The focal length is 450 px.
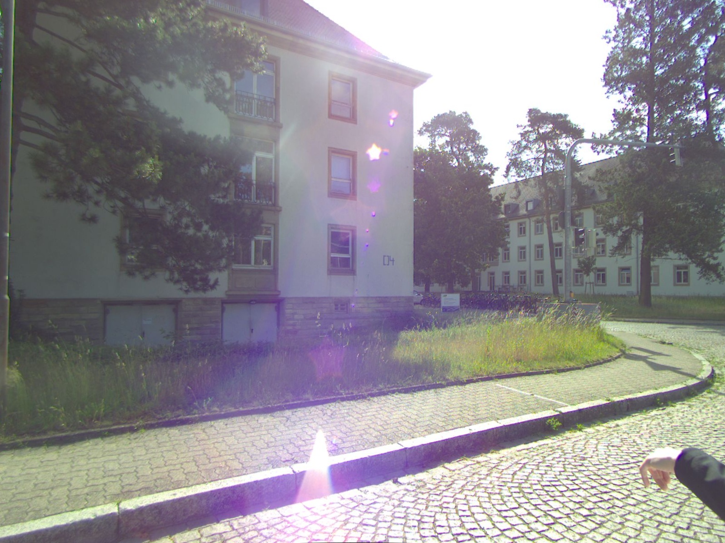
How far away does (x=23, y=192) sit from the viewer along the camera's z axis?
14.7 m

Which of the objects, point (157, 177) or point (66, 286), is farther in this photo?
point (66, 286)

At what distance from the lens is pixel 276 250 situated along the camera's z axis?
19.2 m

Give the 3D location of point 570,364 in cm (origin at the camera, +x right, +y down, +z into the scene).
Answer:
(381, 165, 819)

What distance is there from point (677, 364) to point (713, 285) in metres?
47.3

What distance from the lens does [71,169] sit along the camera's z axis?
7.10 meters

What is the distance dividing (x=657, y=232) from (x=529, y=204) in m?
45.0

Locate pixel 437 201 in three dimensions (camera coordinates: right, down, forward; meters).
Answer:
(6.14, -5.54, 36.82)

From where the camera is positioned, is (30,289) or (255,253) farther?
(255,253)

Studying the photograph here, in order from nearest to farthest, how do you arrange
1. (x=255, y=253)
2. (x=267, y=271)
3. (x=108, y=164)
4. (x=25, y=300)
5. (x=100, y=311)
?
(x=108, y=164), (x=25, y=300), (x=100, y=311), (x=267, y=271), (x=255, y=253)

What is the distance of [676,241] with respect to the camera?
22863 millimetres

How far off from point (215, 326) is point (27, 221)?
712 centimetres

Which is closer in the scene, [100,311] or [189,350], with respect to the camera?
[189,350]

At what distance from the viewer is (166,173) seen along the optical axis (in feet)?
28.4

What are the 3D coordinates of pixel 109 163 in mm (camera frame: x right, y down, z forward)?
(-4323, -1776, 7598)

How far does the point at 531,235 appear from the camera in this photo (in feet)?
211

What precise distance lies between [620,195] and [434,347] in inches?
917

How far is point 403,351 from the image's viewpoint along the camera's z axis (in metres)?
8.38

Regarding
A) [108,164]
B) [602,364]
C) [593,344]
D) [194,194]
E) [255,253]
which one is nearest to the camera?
[108,164]

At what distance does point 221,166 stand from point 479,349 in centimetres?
700

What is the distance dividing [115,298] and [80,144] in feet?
35.2

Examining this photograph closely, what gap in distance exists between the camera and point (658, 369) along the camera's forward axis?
26.5 ft

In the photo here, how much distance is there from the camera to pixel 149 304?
17.0 metres
